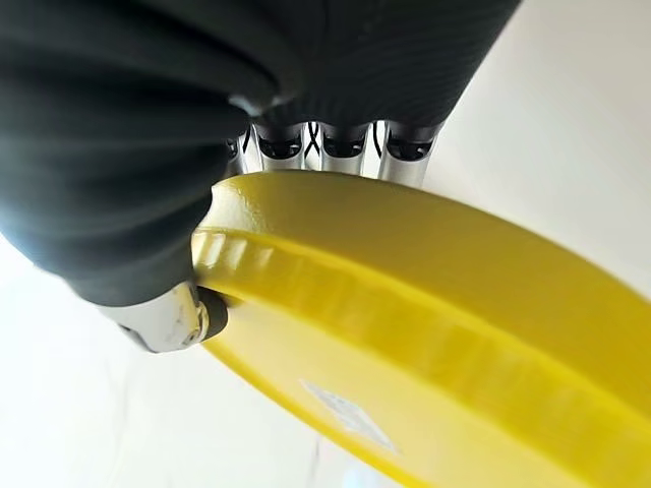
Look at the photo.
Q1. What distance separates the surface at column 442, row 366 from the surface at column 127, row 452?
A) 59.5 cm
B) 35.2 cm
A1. A

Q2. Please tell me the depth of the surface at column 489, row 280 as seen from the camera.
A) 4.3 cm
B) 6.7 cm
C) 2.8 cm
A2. B

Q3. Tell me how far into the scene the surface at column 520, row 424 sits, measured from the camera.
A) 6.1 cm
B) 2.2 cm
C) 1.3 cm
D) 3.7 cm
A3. A

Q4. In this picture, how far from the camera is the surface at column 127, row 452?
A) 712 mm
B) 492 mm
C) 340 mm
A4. B

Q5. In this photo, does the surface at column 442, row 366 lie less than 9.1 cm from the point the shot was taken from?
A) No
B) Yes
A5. B

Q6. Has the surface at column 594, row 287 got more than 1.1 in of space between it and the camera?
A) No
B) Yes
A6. B

